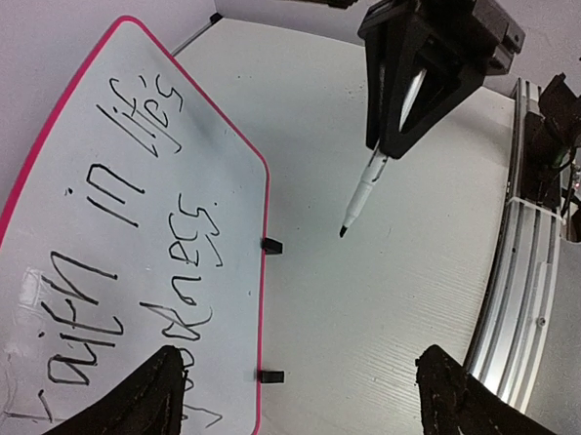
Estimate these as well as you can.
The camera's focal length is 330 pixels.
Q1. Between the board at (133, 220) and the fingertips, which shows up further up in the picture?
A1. The board at (133, 220)

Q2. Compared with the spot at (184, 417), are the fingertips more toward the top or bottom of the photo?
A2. Top

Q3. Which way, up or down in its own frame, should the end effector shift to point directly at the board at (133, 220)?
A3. Down

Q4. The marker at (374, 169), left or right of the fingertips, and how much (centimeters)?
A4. Right 4.0 cm

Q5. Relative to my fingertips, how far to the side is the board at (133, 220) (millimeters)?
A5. Left 127 mm

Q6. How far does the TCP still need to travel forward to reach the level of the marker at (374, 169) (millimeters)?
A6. 114 mm

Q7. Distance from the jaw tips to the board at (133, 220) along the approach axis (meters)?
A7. 0.131 m

